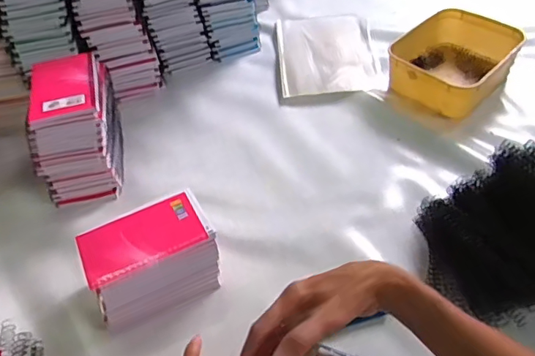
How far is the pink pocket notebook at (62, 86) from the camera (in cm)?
63.3
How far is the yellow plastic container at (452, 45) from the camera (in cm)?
80.2
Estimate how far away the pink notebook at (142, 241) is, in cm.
53.7
